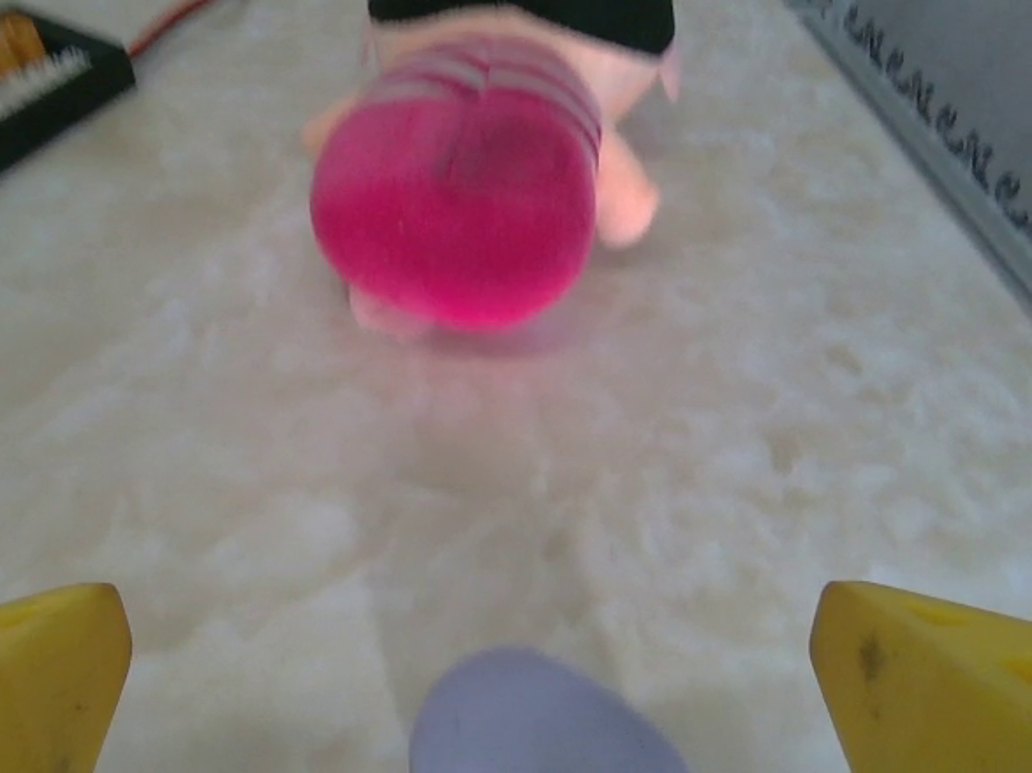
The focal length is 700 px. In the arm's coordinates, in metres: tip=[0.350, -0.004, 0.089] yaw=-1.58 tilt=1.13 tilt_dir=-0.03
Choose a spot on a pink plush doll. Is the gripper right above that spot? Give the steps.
Pink plush doll: at (476, 175)
Where the gripper would land: (459, 712)
Error right in the picture ~ 0.003 m
Error up in the picture ~ 0.120 m
Picture right, in the arm's axes = (cos(yaw), sin(yaw)) = (cos(-1.58), sin(-1.58)) = (-0.009, -1.000)
Picture up, in the arm's axes = (-sin(yaw), cos(yaw)) = (1.000, -0.009)
Move = error right * picture right + error up * picture up = 0.003 * (-0.009, -1.000) + 0.120 * (1.000, -0.009) = (0.120, -0.004) m
New position = tip + move = (0.350, -0.004) + (0.120, -0.004) = (0.470, -0.008) m
Distance to move = sqrt(0.120**2 + (-0.004)**2) = 0.120 m
Lined up (within 0.02 m)? 0.120 >= 0.02, so no
